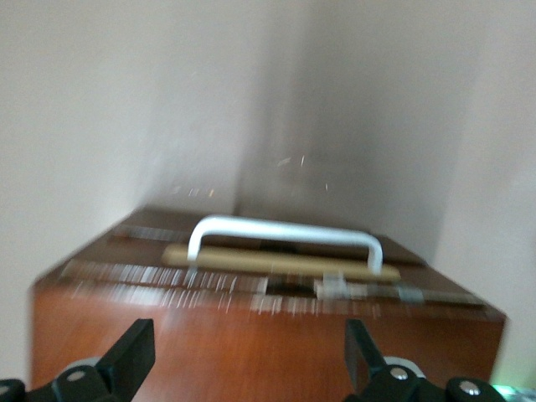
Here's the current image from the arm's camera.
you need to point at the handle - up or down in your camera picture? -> Up.
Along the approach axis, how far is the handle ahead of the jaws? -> 10.5 centimeters.
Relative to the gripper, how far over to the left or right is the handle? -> 2.8 centimeters to the left.
